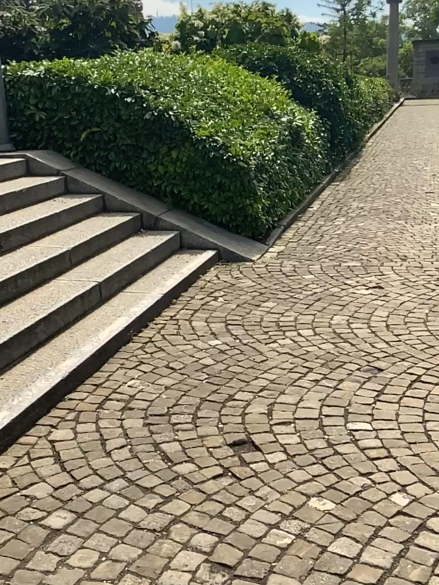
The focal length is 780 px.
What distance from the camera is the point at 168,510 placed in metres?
2.73

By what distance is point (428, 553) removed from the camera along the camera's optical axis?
2407 mm

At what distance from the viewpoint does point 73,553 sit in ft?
8.17

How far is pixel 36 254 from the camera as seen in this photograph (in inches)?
198

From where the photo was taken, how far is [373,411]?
11.3ft

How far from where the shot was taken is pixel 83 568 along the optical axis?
2411mm

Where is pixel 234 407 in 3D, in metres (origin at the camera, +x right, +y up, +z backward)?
(0.07, -0.53, -3.55)

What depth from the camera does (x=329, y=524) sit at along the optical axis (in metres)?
2.60

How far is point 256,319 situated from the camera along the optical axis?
489cm

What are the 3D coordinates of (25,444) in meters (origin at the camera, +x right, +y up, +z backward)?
(-0.79, -0.62, -3.19)

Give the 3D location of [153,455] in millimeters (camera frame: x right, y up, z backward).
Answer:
(-265, -657, -3130)

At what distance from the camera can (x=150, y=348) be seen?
14.1 ft
